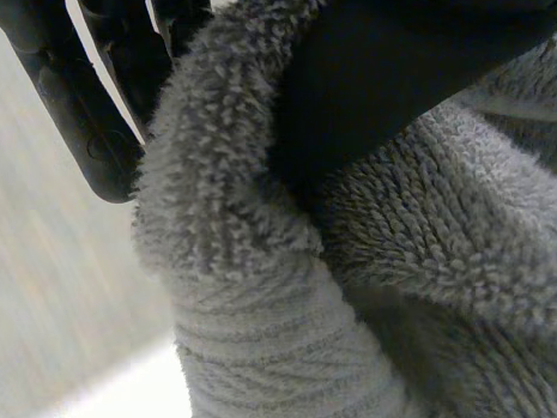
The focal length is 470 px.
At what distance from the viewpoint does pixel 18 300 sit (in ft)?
1.75

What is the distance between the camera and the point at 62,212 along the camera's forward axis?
539 millimetres

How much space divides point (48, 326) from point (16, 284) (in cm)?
6.4

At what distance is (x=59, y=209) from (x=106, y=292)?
0.12 metres

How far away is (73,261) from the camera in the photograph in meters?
0.55

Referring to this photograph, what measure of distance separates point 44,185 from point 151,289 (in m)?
0.18

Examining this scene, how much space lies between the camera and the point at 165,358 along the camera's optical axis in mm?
580

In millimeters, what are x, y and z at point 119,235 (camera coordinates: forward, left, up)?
(567, 196, -32)

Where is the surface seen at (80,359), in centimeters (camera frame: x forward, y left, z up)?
(56.8, 24.4, -18.6)

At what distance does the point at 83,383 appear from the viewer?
0.57 m

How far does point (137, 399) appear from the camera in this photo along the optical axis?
0.53 metres

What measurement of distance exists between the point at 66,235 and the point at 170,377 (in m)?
0.21

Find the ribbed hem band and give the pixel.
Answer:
[282,383]

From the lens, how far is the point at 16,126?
50.8cm

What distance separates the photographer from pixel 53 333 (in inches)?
21.72
